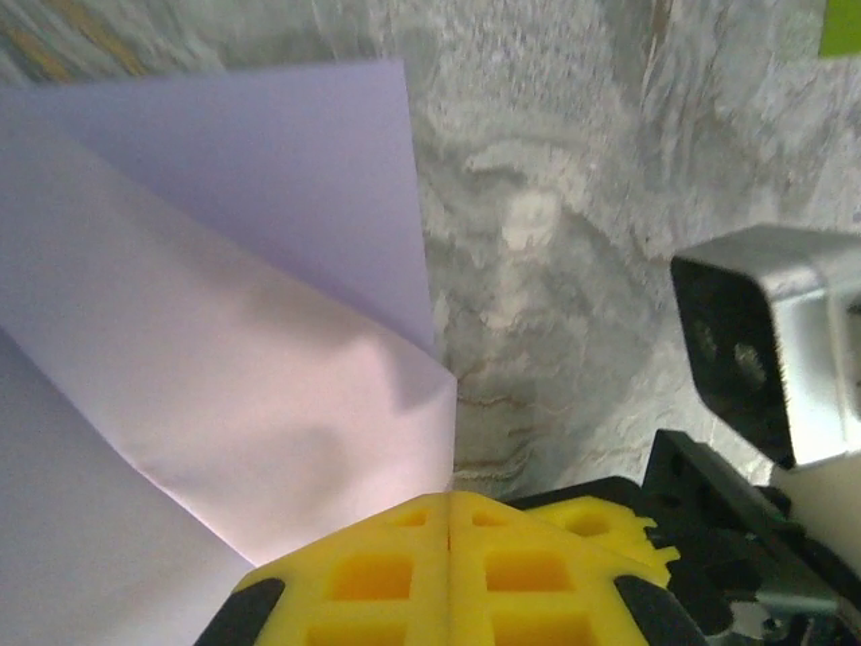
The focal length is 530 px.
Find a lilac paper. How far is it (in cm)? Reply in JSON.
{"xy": [288, 160], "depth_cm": 8.6}
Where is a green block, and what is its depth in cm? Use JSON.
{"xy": [841, 37], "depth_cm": 27.5}
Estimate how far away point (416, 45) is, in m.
0.099
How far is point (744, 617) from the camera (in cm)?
9.8
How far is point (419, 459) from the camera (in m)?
0.118
